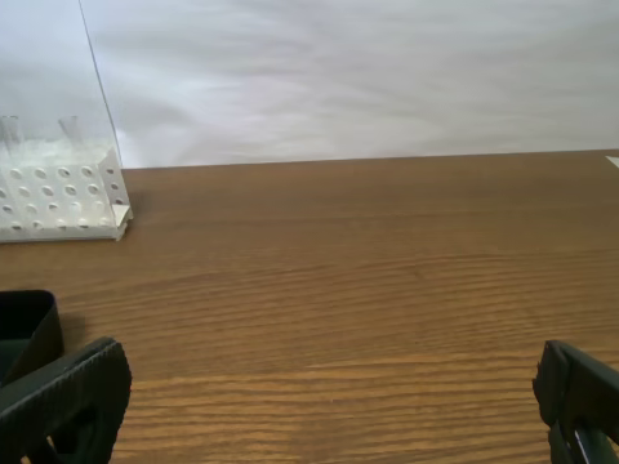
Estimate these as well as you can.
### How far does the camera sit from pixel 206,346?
0.330 m

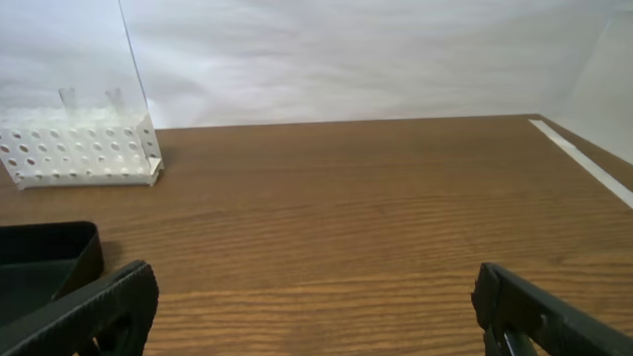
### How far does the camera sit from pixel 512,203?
0.422 m

